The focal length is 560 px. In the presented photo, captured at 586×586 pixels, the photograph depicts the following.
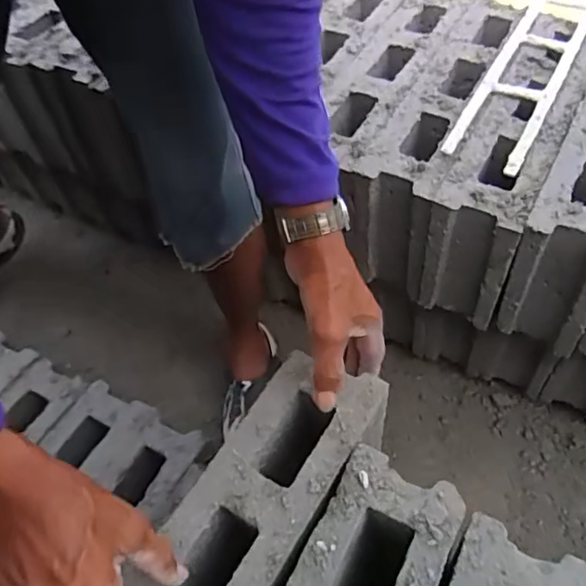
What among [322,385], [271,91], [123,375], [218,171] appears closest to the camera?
[271,91]

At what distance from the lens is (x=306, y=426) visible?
0.569 m

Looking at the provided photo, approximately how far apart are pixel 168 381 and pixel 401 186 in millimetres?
651

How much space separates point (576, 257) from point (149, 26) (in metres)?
0.462

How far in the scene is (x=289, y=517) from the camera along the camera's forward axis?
436 millimetres

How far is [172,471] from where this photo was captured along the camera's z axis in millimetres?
685

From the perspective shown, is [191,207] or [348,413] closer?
[348,413]

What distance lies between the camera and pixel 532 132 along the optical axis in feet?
1.995

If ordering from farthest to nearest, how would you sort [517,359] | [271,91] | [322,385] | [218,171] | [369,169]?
[517,359] > [369,169] > [218,171] > [322,385] > [271,91]

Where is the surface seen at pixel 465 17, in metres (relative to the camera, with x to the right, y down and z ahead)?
(0.243, -0.385, 0.762)

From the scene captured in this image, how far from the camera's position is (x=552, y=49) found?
0.704 m

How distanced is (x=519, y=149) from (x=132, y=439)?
0.579 m

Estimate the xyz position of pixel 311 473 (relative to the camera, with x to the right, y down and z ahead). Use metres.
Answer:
(0.017, 0.146, 0.455)

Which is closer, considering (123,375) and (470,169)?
(470,169)

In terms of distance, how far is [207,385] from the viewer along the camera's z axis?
3.414 feet

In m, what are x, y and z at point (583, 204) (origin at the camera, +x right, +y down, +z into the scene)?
(0.293, -0.090, 0.538)

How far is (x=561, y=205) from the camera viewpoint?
21.09 inches

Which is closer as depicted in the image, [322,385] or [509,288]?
[322,385]

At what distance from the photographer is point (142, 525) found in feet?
1.258

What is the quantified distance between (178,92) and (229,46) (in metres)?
0.153

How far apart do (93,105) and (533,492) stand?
849 millimetres

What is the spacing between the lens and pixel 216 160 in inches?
21.45

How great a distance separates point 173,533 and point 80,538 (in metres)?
0.102
